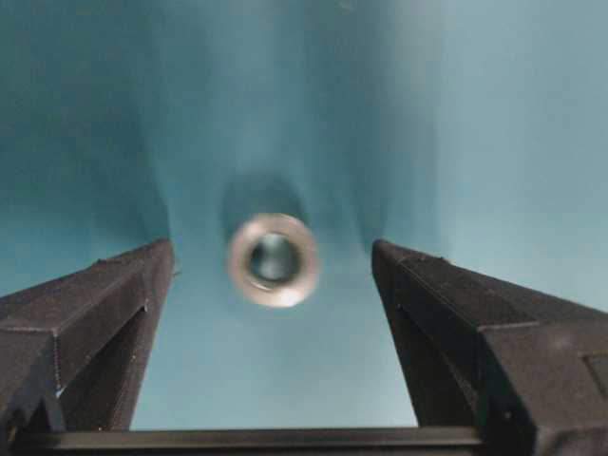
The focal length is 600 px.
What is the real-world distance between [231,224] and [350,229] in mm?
34

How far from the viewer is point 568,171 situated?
177 mm

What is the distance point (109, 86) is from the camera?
16.7 centimetres

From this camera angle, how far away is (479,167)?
0.574 ft

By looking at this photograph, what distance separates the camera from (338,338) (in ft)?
0.585

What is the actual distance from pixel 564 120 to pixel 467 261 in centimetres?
5.0

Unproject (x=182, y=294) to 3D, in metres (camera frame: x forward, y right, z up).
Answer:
(0.175, -0.032, -0.021)

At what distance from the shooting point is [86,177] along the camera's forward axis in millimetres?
169

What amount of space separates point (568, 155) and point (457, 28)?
4.9 cm

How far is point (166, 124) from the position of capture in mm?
170

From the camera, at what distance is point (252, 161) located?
0.172 m

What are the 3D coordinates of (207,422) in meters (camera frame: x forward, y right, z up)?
(0.180, -0.025, -0.059)

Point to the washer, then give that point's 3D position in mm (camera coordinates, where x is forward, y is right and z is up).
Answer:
(273, 258), at (170, -5, -10)

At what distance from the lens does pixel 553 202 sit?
17.7cm

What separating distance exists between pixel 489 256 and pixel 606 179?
4.2cm
